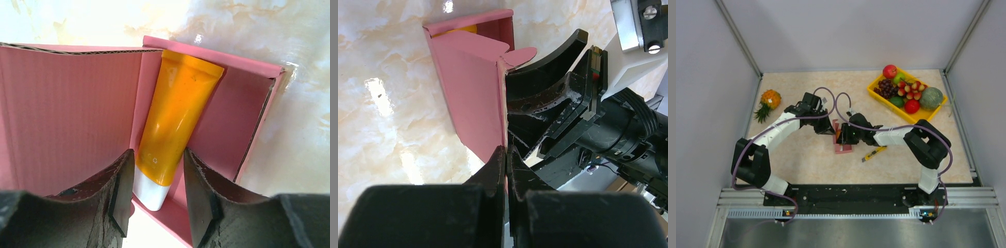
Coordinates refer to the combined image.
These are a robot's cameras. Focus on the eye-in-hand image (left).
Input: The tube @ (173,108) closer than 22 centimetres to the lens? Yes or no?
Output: Yes
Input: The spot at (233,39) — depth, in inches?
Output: Approximately 4.6 inches
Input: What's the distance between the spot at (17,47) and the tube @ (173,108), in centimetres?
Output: Approximately 8.2 centimetres
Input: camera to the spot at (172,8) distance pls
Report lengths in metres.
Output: Approximately 0.134 metres
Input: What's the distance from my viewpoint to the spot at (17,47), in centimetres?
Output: Approximately 6.4 centimetres
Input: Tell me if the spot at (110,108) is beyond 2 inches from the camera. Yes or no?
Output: Yes
